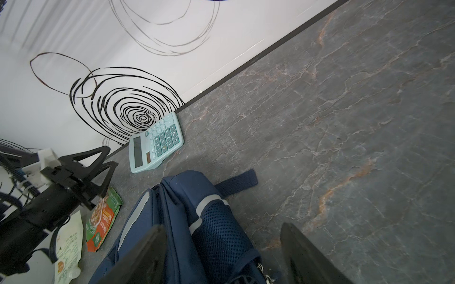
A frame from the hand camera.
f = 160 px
Question: If the gripper had to move its fingertip point to the pale blue calculator, what x, y, z displacement in mm along the camera axes (x right, y up, z backward) would that be?
Answer: [-177, 42, -318]

